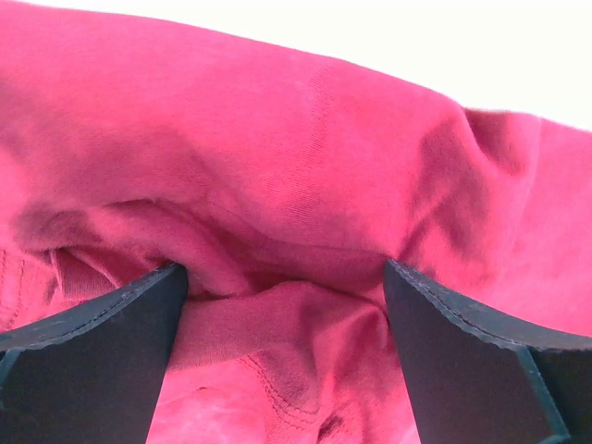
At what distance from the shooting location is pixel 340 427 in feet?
0.508

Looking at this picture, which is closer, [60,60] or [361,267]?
[60,60]

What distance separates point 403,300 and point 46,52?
13.3 cm

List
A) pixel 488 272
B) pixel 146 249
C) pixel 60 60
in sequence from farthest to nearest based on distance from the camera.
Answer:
pixel 488 272, pixel 146 249, pixel 60 60

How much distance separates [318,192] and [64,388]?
0.088m

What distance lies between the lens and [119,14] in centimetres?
10.6

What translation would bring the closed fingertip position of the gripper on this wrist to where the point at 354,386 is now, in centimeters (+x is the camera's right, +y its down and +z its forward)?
(2.9, 5.0, 0.0)

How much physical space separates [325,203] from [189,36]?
68 millimetres

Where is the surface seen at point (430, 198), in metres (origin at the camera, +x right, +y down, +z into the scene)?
(0.050, -0.011, 0.137)

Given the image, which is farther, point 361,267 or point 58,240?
point 361,267

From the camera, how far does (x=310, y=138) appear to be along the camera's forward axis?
12.1cm

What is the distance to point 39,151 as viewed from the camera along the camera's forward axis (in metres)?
0.108

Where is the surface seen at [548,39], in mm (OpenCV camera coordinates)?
(91, -69, 131)

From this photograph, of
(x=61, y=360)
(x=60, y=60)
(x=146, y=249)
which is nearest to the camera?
(x=61, y=360)

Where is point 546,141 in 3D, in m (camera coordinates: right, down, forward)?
(0.097, -0.034, 0.141)

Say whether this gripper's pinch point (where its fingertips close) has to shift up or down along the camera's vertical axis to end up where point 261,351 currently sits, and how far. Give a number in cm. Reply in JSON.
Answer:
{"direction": "down", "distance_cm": 3.1}

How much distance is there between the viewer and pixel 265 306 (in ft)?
0.449

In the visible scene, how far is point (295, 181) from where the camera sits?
0.123m

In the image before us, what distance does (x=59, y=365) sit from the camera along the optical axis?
0.070m

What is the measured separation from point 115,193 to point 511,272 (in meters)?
0.160

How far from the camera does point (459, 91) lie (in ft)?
0.442

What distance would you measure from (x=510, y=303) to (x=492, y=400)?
11.3 cm

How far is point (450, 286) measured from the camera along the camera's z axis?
148 millimetres

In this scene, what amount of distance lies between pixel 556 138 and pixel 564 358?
126 mm

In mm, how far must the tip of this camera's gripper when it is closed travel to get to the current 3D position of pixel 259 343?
33

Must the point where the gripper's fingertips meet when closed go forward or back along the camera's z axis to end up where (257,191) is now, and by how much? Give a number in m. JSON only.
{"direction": "back", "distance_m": 0.027}

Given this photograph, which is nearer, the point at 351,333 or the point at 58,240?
the point at 58,240
